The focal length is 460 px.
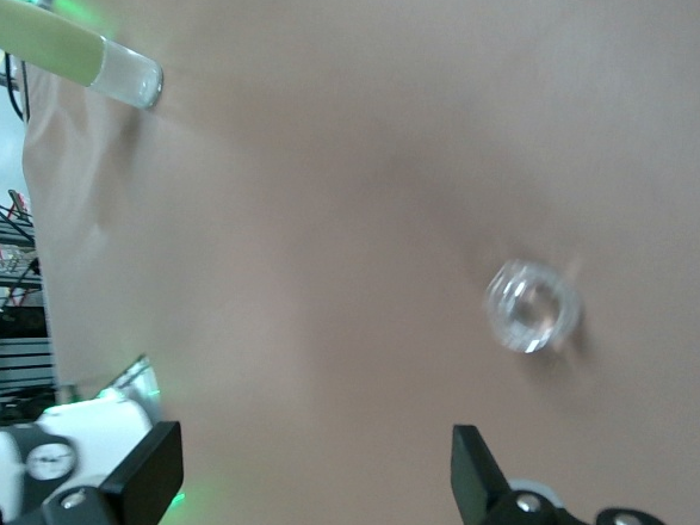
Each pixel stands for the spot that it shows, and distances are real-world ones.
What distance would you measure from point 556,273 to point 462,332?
82 millimetres

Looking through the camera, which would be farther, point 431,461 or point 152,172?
point 152,172

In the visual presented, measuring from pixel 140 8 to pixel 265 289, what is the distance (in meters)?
0.55

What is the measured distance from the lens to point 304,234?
1.531 ft

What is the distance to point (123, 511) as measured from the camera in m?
0.11

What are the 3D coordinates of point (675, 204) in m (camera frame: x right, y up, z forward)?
(0.202, 0.036, 0.283)

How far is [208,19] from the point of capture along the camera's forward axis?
61.6 centimetres

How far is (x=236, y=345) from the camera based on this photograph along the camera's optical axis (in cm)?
50.9

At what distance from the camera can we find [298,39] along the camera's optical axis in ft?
1.66

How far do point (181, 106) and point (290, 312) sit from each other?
0.35m

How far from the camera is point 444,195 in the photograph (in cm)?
37.9

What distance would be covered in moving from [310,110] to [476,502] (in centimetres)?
43.0

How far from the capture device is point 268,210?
502 millimetres

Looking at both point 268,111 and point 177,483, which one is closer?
point 177,483

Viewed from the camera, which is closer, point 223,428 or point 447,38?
point 447,38

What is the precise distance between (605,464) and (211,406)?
0.40m

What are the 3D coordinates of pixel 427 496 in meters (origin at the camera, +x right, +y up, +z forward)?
(0.061, -0.184, 0.358)

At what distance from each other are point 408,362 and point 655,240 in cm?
19.7

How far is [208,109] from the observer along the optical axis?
1.940ft

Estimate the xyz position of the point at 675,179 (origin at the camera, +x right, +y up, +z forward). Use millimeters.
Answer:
(203, 52, 285)

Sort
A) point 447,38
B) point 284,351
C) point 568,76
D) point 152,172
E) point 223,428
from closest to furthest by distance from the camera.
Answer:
point 568,76 < point 447,38 < point 284,351 < point 223,428 < point 152,172

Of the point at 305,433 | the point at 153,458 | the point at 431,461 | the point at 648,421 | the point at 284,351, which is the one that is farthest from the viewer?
the point at 284,351

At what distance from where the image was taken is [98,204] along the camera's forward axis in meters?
0.74
